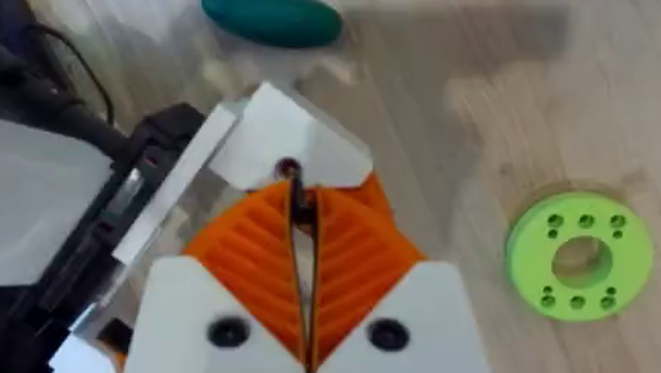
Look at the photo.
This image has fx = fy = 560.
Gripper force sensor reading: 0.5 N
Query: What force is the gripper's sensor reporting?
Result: The gripper's force sensor is reporting 0.5 N.
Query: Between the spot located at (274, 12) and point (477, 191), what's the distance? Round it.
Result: 18 centimetres
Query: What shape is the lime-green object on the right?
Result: A round ring
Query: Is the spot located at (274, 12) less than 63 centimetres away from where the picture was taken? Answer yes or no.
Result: Yes
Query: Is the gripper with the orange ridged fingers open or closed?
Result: The gripper is closed or very nearly closed, with its fingers together.
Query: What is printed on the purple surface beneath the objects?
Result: The surface isn't purple; it is a light brown, wood-like colour, and no print is plain to see on it.
